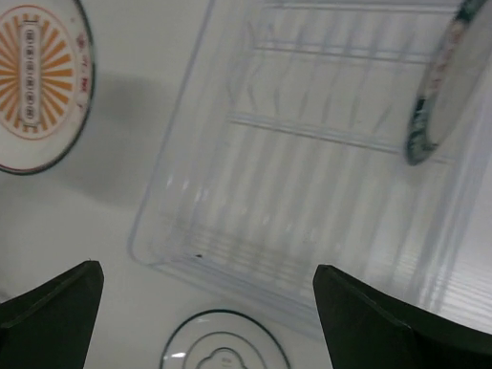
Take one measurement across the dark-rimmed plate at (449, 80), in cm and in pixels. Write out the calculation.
Physical size ≈ 5.2 cm
Edge pixels: (431, 61), (476, 82)
Size in the image = √((476 − 431)² + (82 − 61)²) = 50 px
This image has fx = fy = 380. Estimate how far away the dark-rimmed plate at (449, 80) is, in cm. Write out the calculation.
Distance = focal length × physical size / size in the image = 380 × 5.2 / 50 = 39.5 cm
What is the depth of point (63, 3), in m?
0.310
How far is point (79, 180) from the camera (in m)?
0.634
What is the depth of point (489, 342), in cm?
7.3
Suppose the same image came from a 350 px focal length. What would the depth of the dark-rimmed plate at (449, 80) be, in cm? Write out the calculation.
Distance = focal length × physical size / size in the image = 350 × 5.2 / 50 = 36.4 cm
